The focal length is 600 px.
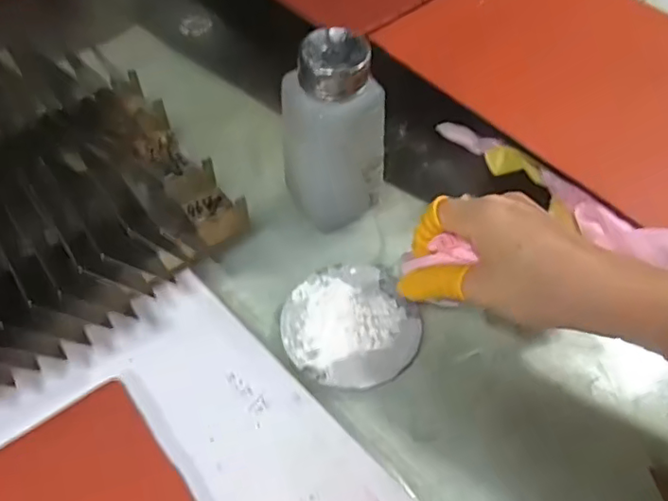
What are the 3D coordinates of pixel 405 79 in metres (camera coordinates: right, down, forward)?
(0.057, -0.135, 0.475)

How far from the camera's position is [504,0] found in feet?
1.719

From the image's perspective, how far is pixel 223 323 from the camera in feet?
1.226

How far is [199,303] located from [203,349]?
33 millimetres

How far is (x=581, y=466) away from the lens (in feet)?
1.073

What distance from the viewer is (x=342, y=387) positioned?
0.349 meters

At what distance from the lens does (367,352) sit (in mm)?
358

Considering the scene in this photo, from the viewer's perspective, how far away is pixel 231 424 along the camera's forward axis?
33.5cm

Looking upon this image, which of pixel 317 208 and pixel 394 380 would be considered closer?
pixel 394 380

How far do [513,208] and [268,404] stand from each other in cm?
17.3

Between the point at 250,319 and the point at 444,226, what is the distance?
0.136 m

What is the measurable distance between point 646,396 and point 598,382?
0.027 metres

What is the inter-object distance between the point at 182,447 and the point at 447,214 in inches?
7.65

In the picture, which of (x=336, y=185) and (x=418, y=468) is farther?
(x=336, y=185)

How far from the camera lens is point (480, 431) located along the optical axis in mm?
336

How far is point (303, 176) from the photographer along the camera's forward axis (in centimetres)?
38.8

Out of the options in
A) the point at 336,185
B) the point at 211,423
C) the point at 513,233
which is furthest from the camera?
the point at 336,185

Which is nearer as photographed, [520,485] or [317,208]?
[520,485]

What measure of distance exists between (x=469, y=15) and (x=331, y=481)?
15.84 inches

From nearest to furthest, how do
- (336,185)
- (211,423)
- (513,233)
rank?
(513,233)
(211,423)
(336,185)

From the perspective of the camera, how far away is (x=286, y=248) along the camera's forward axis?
1.440 feet

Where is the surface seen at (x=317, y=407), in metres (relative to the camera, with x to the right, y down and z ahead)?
(-0.009, 0.089, 0.340)

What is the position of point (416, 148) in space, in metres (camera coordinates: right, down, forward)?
(0.064, -0.078, 0.463)
